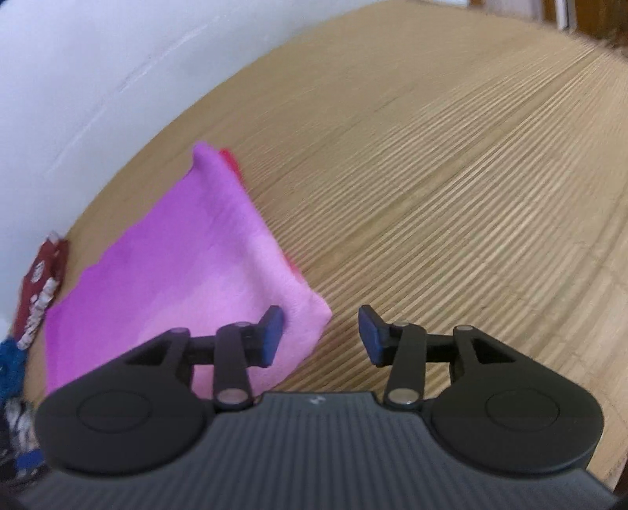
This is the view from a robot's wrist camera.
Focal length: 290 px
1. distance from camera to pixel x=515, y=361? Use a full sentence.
Relative to the camera, pixel x=515, y=361 sits at a depth of 6.7cm.
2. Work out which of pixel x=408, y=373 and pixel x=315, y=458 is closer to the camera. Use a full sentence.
Comparing pixel x=408, y=373 with pixel x=315, y=458, the nearer to the camera is pixel x=315, y=458.
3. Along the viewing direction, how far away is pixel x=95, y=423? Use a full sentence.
The distance from the camera to pixel x=95, y=423 comes out to 4.4cm.
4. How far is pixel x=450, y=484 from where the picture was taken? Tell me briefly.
Pixel x=450, y=484 is at a depth of 3.6cm.
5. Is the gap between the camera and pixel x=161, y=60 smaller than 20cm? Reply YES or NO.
NO
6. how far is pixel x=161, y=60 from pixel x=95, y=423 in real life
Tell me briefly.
Pixel x=95, y=423 and pixel x=161, y=60 are 68.3cm apart.
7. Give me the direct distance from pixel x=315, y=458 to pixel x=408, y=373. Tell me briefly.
The distance from pixel x=315, y=458 to pixel x=408, y=373 is 3.6cm.
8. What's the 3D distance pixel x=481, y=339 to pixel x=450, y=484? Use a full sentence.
The actual distance between pixel x=481, y=339 and pixel x=450, y=484 is close to 5.8cm.
